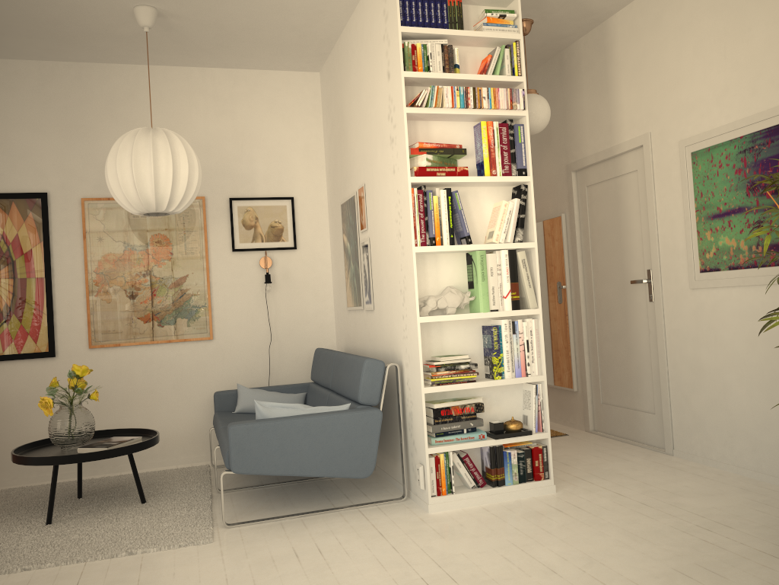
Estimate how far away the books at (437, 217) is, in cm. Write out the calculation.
Endpoints: (436, 195), (438, 245)
Actual span ≈ 26.7 cm
Apparent span = √((438 − 436)² + (245 − 195)²) = 50 px
Focal length ≈ 670 px
Distance from the camera = focal length × actual span / apparent span = 670 × 26.7 / 50 = 357.8 cm
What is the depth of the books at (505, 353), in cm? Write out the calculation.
Endpoints: (504, 319), (509, 379)
Actual span ≈ 32.4 cm
Apparent span = √((509 − 504)² + (379 − 319)²) = 60 px
Distance from the camera = focal length × actual span / apparent span = 670 × 32.4 / 60 = 361.8 cm
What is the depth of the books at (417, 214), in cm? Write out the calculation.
Endpoints: (415, 188), (419, 245)
Actual span ≈ 30.3 cm
Apparent span = √((419 − 415)² + (245 − 188)²) = 57 px
Distance from the camera = focal length × actual span / apparent span = 670 × 30.3 / 57 = 356.2 cm
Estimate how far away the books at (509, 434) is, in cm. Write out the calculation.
Endpoints: (486, 436), (532, 432)
Actual span ≈ 24.1 cm
Apparent span = √((532 − 486)² + (436 − 432)²) = 46 px
Distance from the camera = focal length × actual span / apparent span = 670 × 24.1 / 46 = 351.0 cm
